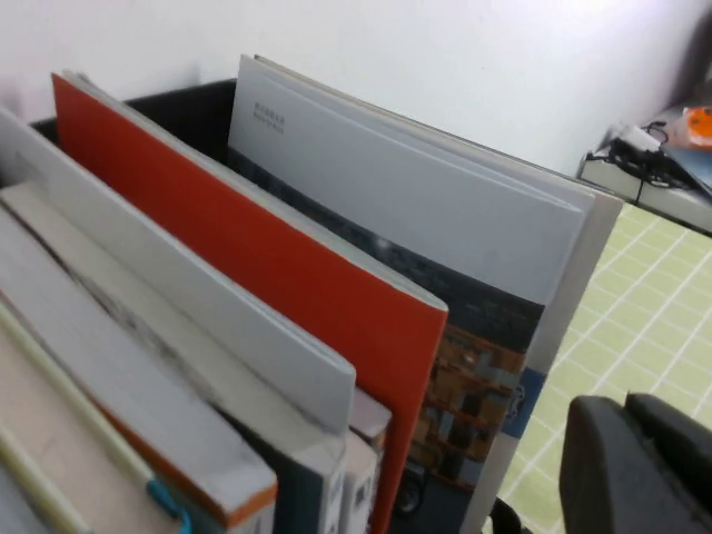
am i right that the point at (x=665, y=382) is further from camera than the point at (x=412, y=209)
Yes

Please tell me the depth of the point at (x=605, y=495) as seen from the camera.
8.6 centimeters

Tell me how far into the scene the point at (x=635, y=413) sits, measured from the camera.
10.5 centimeters

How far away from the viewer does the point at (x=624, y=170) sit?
103.5 centimeters

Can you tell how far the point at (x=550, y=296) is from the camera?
29.9 centimeters

